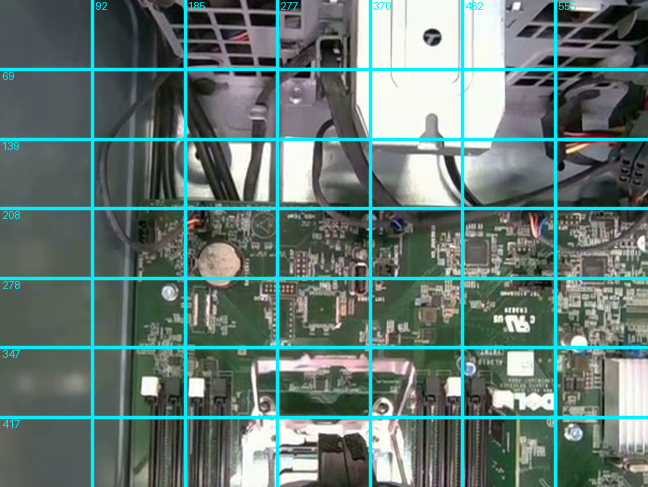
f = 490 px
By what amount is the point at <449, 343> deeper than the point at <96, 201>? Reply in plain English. Close to 4.7 centimeters.
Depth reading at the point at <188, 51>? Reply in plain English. 21.4 centimeters, roughly.
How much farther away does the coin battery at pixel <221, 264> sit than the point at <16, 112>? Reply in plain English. It's 9.3 centimeters deeper.
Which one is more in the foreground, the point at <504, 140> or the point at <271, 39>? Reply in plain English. The point at <271, 39>, by the look of it.
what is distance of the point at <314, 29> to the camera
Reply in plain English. Roughly 19.1 centimeters.
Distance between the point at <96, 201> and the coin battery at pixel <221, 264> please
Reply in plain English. Around 6.1 centimeters, point to point.
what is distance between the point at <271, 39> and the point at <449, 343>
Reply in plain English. Estimated: 15.9 centimeters.
